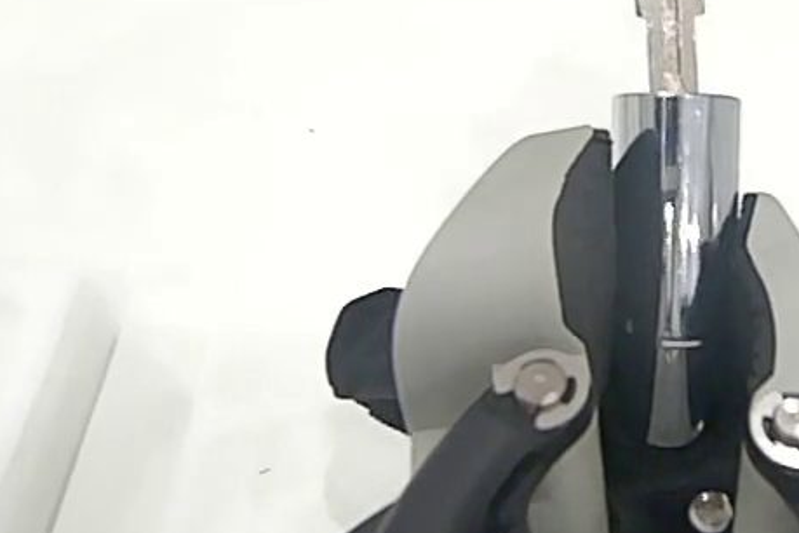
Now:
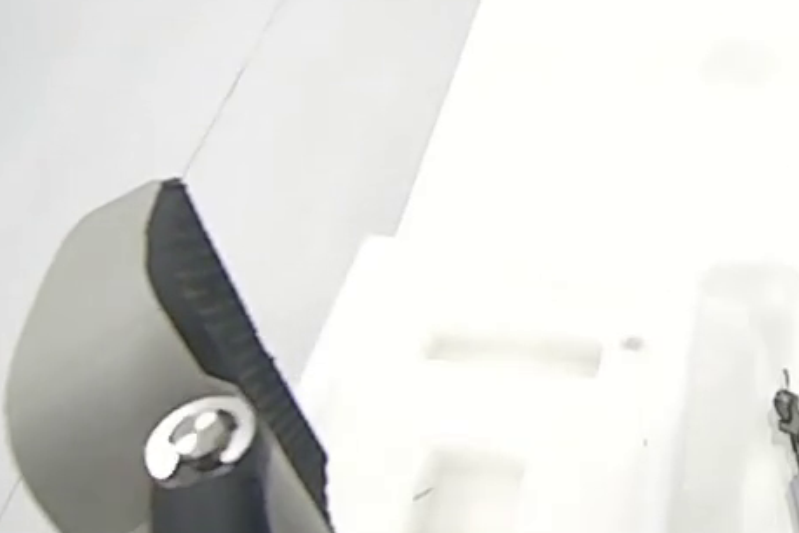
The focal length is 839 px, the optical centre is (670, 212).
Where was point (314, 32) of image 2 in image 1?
out of view
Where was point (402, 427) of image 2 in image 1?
out of view
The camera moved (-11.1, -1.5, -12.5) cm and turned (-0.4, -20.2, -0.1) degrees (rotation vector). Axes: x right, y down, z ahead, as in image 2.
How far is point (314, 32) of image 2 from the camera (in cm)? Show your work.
Match in image 1: out of view, so can't triangulate
Depth by eye ≈ 165.0 cm
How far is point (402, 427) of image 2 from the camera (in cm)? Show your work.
Match in image 1: out of view, so can't triangulate
Depth by eye ≈ 42.3 cm
